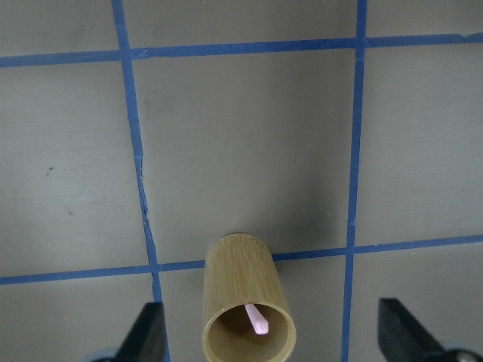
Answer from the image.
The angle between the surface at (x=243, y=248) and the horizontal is 90 degrees.
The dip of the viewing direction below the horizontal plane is 72 degrees.
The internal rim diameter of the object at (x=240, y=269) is 7.2 cm.
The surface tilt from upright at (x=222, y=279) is 0 degrees.
